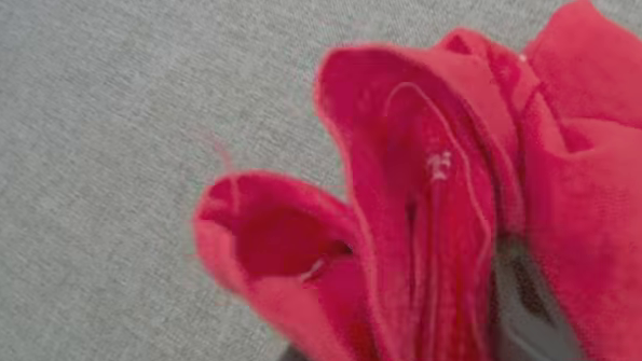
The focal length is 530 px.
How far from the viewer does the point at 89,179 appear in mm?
181

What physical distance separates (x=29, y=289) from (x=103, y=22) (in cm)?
9.2

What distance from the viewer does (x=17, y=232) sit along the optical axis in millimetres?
186

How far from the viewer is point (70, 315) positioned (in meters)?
0.172

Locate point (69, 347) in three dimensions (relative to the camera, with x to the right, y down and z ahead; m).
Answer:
(-0.072, 0.048, 0.170)

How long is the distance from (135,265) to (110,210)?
20mm

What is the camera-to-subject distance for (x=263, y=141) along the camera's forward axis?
6.42 inches

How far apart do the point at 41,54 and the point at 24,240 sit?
6.6cm

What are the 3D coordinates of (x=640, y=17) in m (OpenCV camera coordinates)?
(0.092, -0.047, 0.138)

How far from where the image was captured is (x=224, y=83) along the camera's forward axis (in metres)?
0.174

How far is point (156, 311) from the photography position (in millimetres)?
161

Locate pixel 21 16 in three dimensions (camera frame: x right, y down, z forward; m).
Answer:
(-0.109, -0.061, 0.213)

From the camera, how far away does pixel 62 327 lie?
6.78 inches

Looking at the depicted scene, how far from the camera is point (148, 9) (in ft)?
0.636

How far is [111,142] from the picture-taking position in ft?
0.596

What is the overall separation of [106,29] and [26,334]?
102 millimetres

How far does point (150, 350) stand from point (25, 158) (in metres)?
0.081
